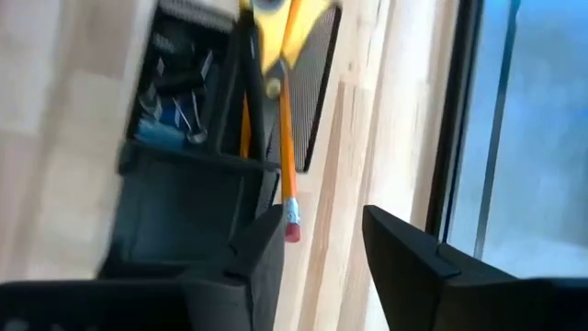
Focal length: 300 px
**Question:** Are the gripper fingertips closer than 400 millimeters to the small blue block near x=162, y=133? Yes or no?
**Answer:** yes

